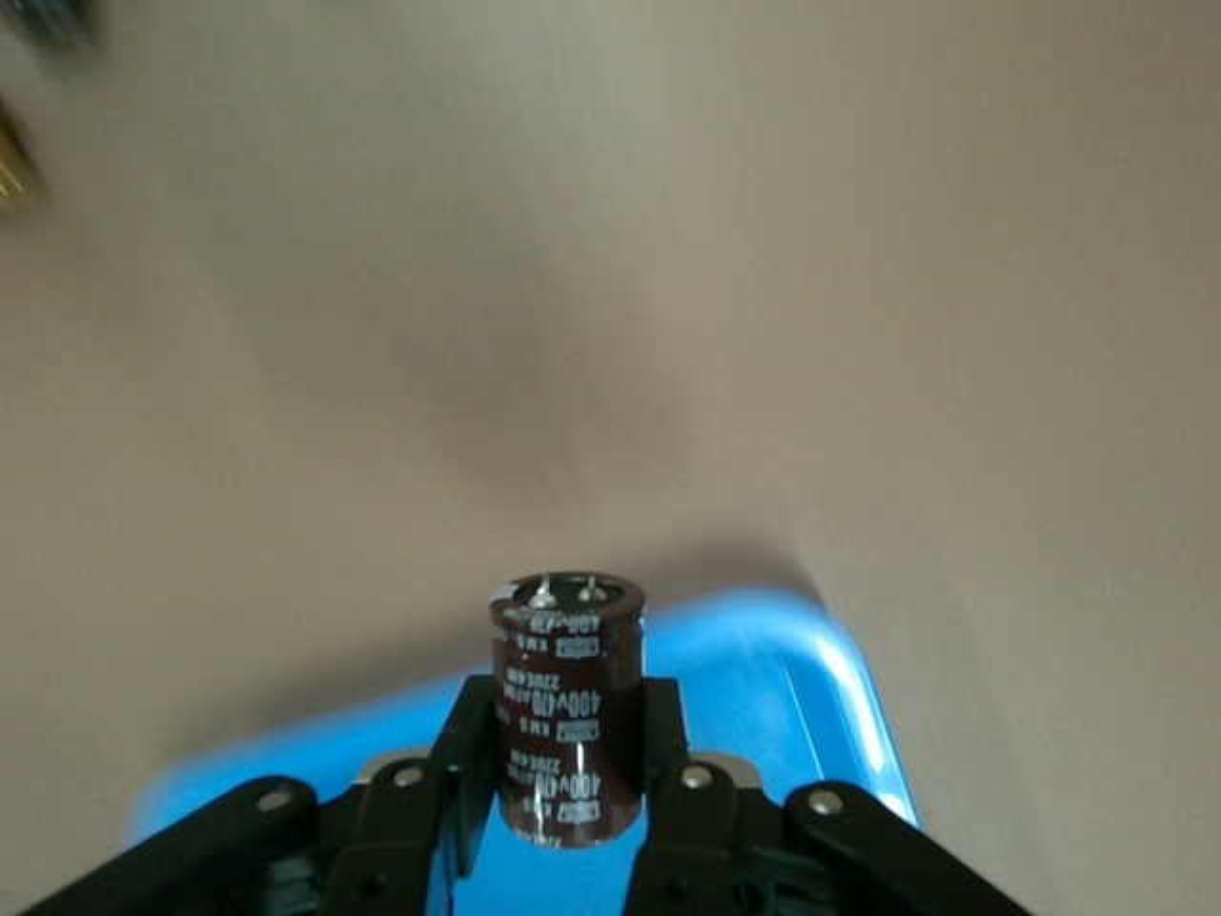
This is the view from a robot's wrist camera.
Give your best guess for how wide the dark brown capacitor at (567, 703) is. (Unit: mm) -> 28 mm
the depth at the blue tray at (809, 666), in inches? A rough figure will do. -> 9 in
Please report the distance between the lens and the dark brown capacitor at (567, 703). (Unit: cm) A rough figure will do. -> 13 cm
